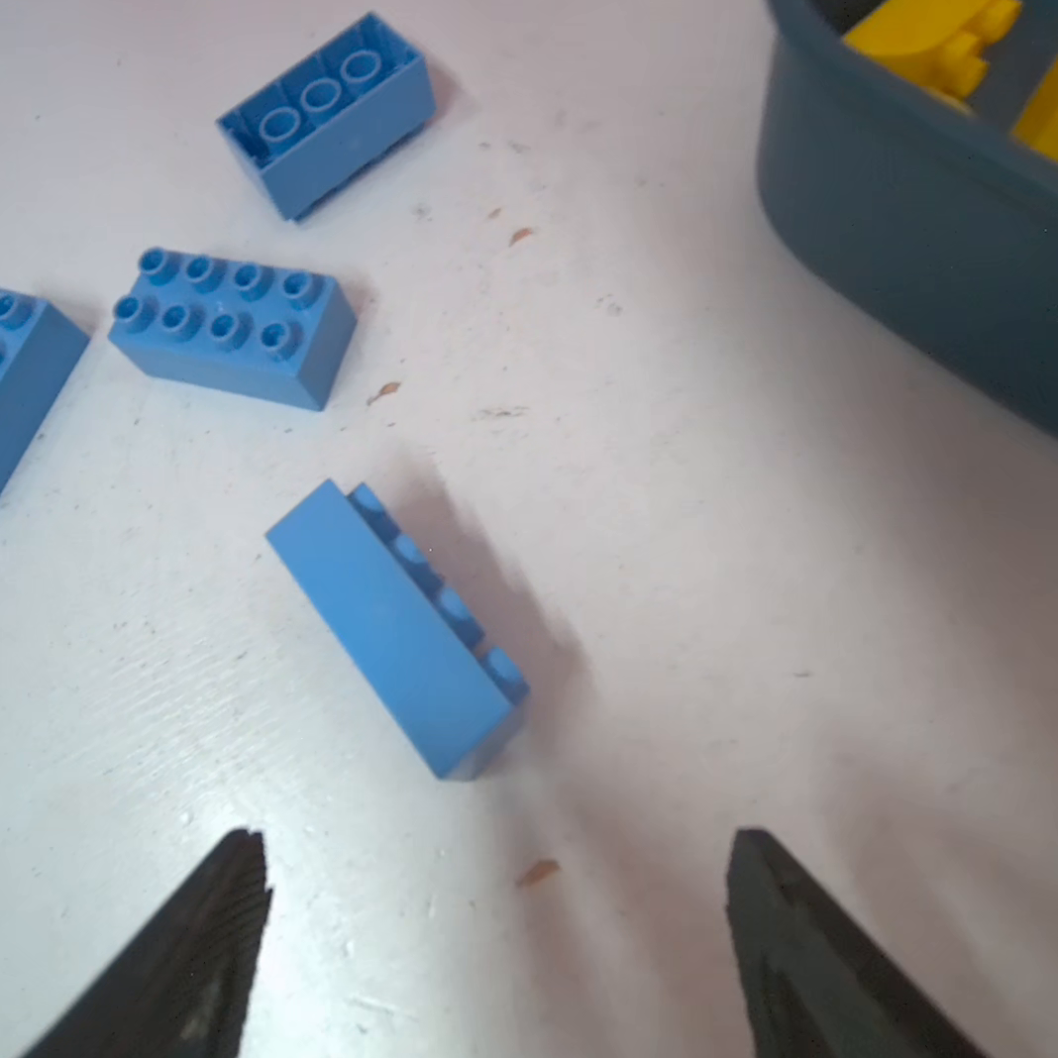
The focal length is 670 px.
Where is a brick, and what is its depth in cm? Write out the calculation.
Location: (395, 627)
Edge pixels: (355, 665), (450, 587)
Size in the image = √((450 − 355)² + (665 − 587)²) = 123 px
True size ≈ 2.4 cm
Depth = focal length × true size / size in the image = 670 × 2.4 / 123 = 13.1 cm
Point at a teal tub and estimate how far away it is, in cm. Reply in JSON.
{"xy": [962, 308], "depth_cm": 14.4}
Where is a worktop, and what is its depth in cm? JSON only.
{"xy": [806, 617], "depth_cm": 15.4}
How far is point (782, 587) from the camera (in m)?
0.157
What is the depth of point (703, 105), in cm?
21.6
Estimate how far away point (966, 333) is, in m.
0.149
